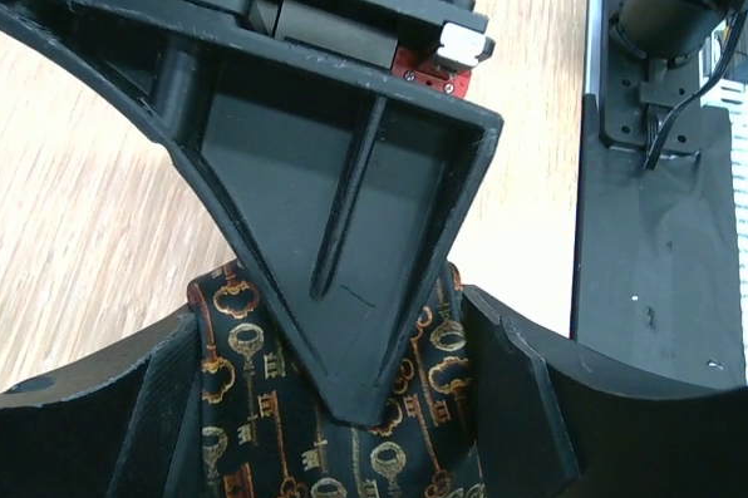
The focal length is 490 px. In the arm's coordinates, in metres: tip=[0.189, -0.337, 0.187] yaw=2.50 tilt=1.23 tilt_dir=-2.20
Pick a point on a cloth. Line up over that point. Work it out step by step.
Cloth: pixel (286, 468)
Where the gripper would land: (347, 293)
Gap right in the picture ≈ -0.014 m
Gap up in the picture ≈ -0.047 m
Picture right, in the arm's axes = (cos(yaw), sin(yaw)) = (cos(2.50), sin(2.50)) = (-0.801, 0.598)
Picture up, in the arm's axes = (-sin(yaw), cos(yaw)) = (-0.598, -0.801)
Move = gap right × picture right + gap up × picture up = -0.014 × (-0.801, 0.598) + (-0.047) × (-0.598, -0.801) = (0.039, 0.029) m
Target = tip + move = (0.189, -0.337) + (0.039, 0.029) = (0.228, -0.308) m
Distance to move = √(0.039² + 0.029²) = 0.049 m
Lined up to begin with (within 0.02 m)? 0.049 ≥ 0.02, so no
